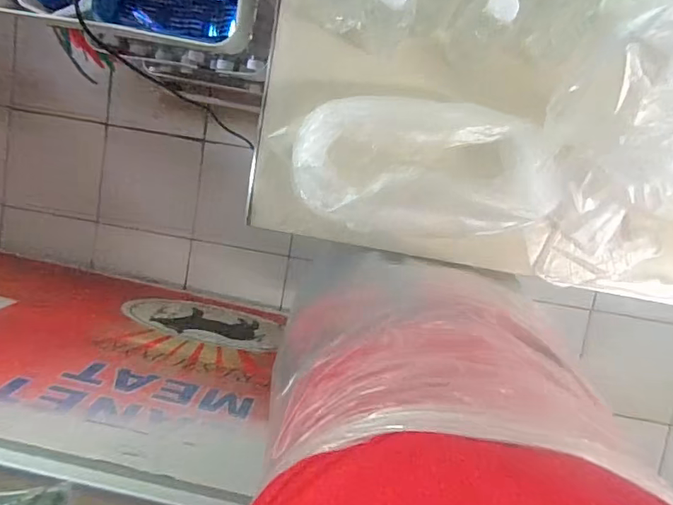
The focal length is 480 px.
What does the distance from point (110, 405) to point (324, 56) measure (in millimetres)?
649

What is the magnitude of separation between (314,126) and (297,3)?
182mm

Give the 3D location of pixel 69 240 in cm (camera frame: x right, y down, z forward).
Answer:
(-86.7, -4.5, 156.9)

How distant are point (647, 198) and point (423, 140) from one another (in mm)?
246

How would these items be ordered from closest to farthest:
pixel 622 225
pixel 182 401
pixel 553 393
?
pixel 553 393, pixel 622 225, pixel 182 401

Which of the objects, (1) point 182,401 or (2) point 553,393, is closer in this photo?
(2) point 553,393

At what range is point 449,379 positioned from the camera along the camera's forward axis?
326mm

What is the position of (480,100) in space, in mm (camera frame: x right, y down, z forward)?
(185, -197, 609)

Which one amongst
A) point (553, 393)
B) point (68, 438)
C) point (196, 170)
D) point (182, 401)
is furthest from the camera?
point (196, 170)

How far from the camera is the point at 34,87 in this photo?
143.8 cm

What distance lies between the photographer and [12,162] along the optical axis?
1534 mm

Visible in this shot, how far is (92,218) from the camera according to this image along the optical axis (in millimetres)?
1564

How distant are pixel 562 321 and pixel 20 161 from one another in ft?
5.788

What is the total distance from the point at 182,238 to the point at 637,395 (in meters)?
1.533

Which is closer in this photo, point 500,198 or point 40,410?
point 500,198

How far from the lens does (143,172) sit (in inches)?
59.99

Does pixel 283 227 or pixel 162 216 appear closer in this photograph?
pixel 283 227

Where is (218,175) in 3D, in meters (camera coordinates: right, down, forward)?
(-0.372, -0.245, 1.503)

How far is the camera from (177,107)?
56.02 inches

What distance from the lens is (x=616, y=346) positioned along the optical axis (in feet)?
5.137

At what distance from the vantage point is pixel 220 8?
0.710 metres

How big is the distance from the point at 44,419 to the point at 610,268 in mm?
837

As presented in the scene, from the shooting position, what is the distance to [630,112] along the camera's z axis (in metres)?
0.459
